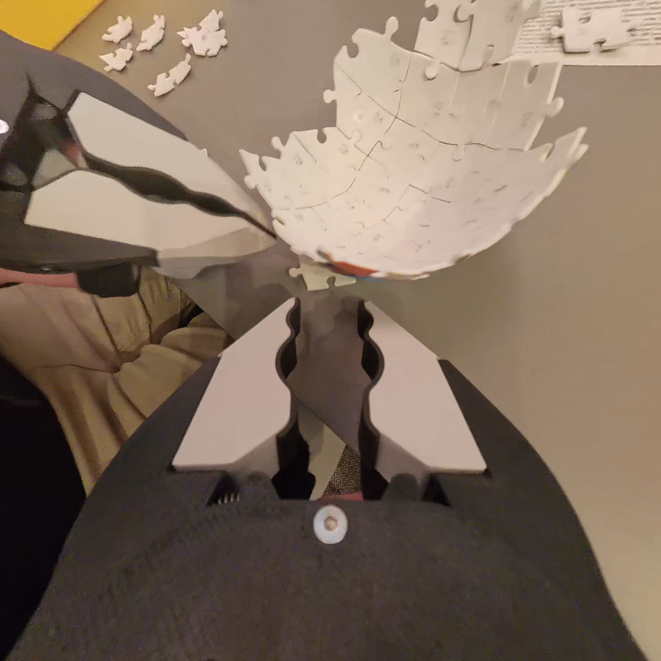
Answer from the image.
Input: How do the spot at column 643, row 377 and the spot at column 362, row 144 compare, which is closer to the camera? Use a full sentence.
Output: Looking at the spot at column 643, row 377 and the spot at column 362, row 144, what sits nearer the lens is the spot at column 643, row 377.
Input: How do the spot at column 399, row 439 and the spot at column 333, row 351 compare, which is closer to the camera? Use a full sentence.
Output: Looking at the spot at column 399, row 439 and the spot at column 333, row 351, what sits nearer the lens is the spot at column 399, row 439.
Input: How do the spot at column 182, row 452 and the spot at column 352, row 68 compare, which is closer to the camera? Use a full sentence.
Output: Looking at the spot at column 182, row 452 and the spot at column 352, row 68, what sits nearer the lens is the spot at column 182, row 452.
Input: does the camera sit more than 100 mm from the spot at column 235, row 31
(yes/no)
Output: Yes.
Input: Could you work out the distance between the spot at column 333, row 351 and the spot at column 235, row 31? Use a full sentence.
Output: In the real scene, the spot at column 333, row 351 and the spot at column 235, row 31 are separated by 298 mm, point to point.
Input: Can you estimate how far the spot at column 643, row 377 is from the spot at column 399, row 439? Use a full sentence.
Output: The real-world distance between the spot at column 399, row 439 and the spot at column 643, row 377 is approximately 119 mm.
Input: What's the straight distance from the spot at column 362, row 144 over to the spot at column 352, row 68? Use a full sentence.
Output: Taking depth into account, the spot at column 362, row 144 and the spot at column 352, row 68 are 33 mm apart.
